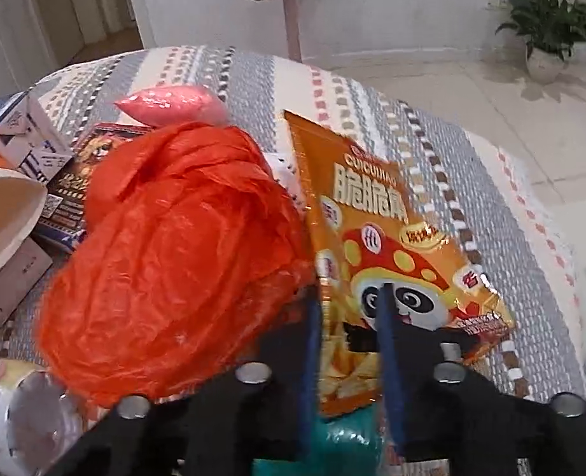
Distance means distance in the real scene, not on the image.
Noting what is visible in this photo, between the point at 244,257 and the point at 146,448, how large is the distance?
0.257 ft

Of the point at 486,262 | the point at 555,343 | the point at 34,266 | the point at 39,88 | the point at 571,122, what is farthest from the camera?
the point at 571,122

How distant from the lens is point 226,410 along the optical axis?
7.1 cm

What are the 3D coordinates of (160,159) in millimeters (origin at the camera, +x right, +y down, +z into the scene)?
(-58, -32, 160)

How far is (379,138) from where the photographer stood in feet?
0.703

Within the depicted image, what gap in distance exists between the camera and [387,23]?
5.081ft

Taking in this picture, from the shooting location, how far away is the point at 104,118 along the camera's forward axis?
0.274 m

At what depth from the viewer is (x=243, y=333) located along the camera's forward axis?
0.411 feet

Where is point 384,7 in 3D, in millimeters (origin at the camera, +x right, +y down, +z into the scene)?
(379, -1016, 1485)

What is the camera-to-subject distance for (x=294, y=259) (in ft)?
0.466

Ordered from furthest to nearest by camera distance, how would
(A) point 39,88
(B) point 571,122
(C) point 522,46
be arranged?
(C) point 522,46, (B) point 571,122, (A) point 39,88

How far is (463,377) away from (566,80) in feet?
6.939

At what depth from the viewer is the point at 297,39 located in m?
1.411

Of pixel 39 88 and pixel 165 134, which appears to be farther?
pixel 39 88

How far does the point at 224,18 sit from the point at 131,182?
5.453 feet

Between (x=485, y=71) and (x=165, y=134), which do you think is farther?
(x=485, y=71)

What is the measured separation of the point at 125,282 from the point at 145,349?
0.078 feet

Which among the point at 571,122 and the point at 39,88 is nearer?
the point at 39,88

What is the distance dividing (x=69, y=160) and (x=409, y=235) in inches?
8.29

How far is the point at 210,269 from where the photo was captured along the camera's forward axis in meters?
0.125

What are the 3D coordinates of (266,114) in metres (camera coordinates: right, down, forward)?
(-0.019, -0.079, 0.245)

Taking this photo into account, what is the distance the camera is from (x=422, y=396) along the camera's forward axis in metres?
0.073

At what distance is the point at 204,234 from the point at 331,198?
4.5cm
